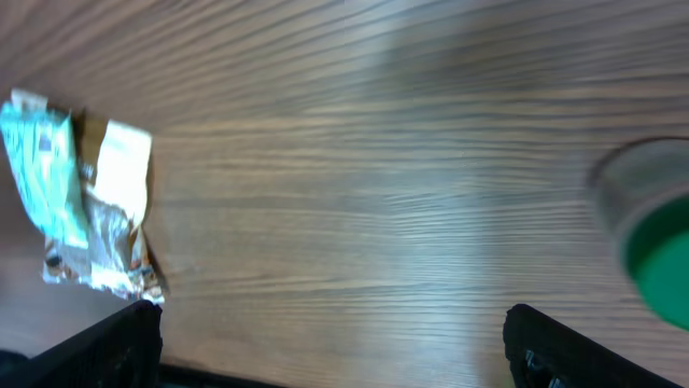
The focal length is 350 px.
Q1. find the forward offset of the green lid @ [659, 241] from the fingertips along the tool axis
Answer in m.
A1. 0.058 m

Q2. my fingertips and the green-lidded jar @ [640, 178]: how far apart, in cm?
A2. 18.8 cm

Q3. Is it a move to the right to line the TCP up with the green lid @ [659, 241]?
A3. yes

